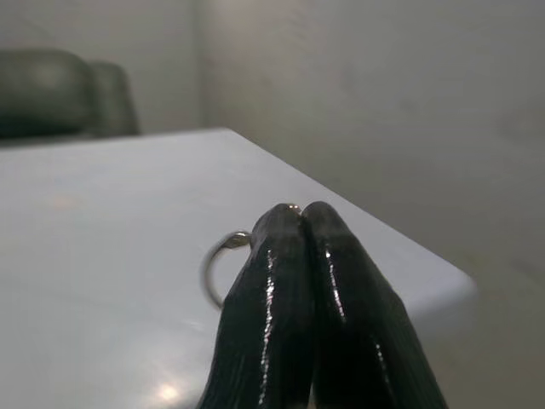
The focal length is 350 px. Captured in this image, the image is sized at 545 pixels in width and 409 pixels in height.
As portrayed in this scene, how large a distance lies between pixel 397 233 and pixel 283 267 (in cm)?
35.8

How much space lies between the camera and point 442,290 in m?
0.31

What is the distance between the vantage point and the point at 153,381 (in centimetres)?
21.9

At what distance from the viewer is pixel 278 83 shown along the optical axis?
966 mm

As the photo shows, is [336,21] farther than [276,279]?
Yes

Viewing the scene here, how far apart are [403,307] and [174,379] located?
200mm

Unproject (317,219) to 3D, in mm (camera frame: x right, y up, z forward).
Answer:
(11, -4, 85)

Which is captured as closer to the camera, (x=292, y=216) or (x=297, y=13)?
(x=292, y=216)

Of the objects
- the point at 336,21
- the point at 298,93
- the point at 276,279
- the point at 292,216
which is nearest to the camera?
the point at 276,279

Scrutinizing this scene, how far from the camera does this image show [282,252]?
0.07 meters

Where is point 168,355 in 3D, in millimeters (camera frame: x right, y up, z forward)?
(-71, -106, 237)

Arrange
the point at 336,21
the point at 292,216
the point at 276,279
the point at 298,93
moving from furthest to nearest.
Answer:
1. the point at 298,93
2. the point at 336,21
3. the point at 292,216
4. the point at 276,279

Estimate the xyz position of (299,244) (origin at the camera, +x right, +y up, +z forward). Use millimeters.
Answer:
(6, -9, 74)

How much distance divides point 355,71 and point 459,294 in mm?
565

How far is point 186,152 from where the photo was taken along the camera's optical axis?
30.88 inches

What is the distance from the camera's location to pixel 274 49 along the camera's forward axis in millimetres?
959

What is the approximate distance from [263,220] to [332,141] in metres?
0.73

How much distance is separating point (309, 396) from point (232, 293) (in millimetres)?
23

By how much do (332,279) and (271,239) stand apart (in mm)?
16

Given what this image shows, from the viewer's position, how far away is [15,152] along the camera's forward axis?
828mm

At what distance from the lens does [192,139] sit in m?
0.86

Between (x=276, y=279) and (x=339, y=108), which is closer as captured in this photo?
(x=276, y=279)

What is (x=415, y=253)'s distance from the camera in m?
0.36
